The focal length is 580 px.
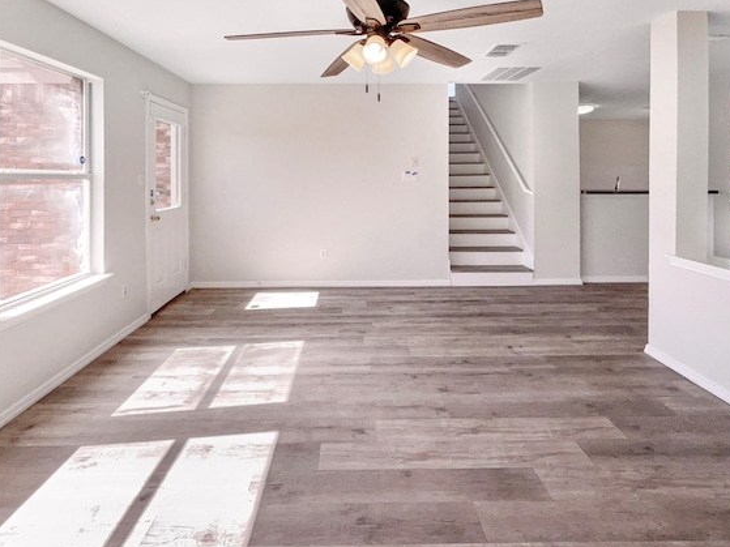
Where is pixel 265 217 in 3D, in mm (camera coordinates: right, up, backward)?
(-1220, 688, -7131)

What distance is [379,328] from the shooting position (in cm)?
517

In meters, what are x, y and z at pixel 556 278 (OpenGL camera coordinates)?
(2.37, -0.07, -7.25)

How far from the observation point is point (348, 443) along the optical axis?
284 centimetres

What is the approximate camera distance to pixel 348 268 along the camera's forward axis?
722 cm

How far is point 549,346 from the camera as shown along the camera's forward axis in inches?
180

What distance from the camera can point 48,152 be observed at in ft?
12.5

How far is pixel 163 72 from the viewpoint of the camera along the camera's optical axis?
5901mm

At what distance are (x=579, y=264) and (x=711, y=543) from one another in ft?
18.2

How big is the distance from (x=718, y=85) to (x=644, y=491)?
610cm

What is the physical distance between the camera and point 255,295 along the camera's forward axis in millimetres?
6664

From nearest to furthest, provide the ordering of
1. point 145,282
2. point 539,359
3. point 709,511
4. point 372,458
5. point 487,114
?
point 709,511
point 372,458
point 539,359
point 145,282
point 487,114

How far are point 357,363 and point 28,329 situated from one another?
2.09 meters

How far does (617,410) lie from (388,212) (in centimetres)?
433

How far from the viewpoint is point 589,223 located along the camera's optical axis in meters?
7.44

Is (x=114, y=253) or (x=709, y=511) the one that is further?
(x=114, y=253)

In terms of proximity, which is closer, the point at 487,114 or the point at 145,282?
the point at 145,282

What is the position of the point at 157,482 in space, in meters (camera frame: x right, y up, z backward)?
(-0.88, -0.89, -2.45)

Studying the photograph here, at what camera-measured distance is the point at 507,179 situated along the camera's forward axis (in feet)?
26.8

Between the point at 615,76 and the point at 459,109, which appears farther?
the point at 459,109

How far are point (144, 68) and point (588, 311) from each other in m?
4.82

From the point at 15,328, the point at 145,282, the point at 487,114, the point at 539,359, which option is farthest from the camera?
the point at 487,114

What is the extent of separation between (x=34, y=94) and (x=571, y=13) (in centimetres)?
362
